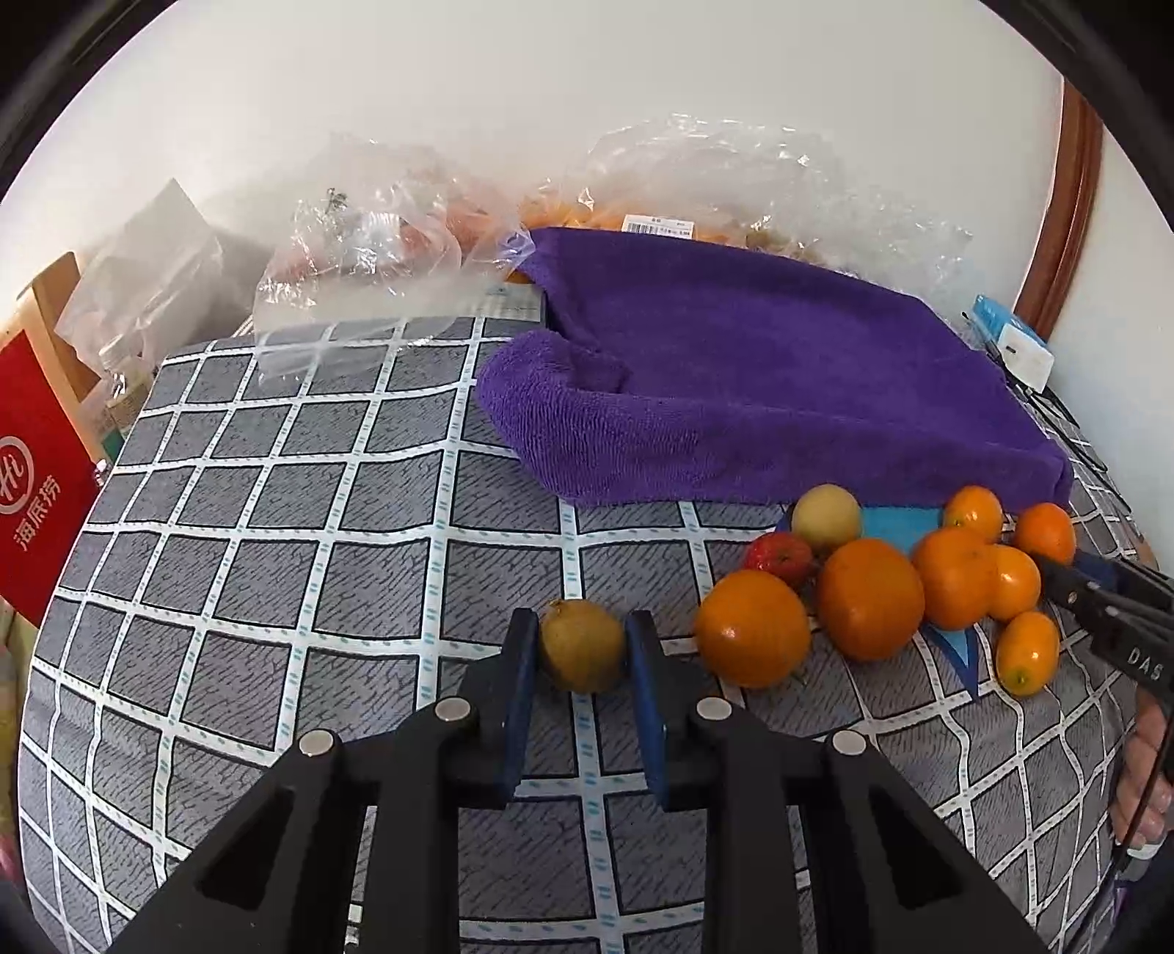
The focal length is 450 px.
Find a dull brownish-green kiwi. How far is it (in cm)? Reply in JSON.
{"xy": [584, 646], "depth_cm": 10.6}
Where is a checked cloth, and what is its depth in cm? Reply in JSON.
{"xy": [294, 514], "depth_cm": 14.3}
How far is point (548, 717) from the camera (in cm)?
10.7
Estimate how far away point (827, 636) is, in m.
0.124
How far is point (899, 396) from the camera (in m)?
0.222
